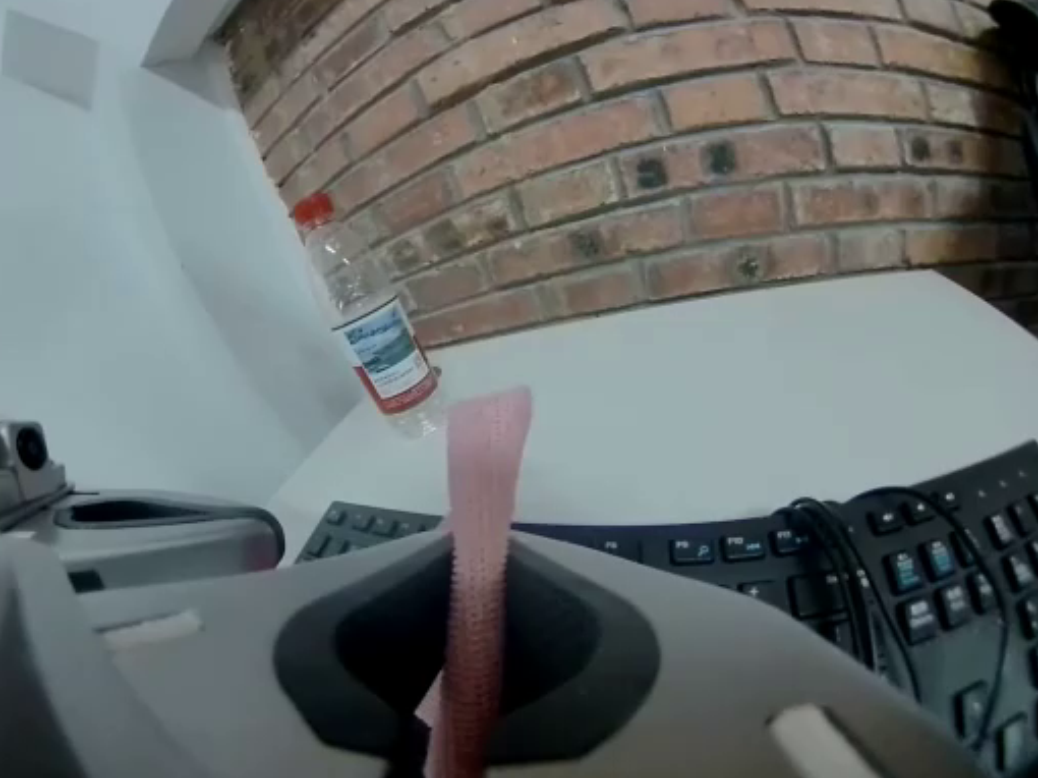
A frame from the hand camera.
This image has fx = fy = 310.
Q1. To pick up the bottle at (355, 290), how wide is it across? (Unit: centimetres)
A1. The physical width of the bottle at (355, 290) comes out to 5.8 centimetres.

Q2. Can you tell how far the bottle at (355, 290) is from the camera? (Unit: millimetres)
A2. The distance from the camera to the bottle at (355, 290) is 226 millimetres.

